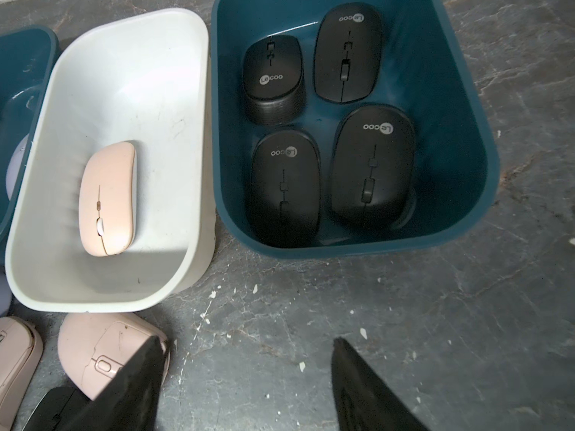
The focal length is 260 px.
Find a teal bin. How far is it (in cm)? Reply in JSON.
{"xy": [261, 7], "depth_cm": 24.8}
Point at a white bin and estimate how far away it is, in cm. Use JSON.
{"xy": [130, 83], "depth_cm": 28.5}
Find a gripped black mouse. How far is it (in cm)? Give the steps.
Position in the image: (373, 159)
Edge pixels: (366, 227), (378, 105)
Apparent span = √((378 − 366)² + (227 − 105)²) = 123 px
True span ≈ 8.8 cm
Distance from the camera = focal length × true span / apparent span = 260 × 8.8 / 123 = 18.6 cm
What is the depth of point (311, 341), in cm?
19.2
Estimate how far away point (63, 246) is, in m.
0.236
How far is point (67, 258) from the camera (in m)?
0.236
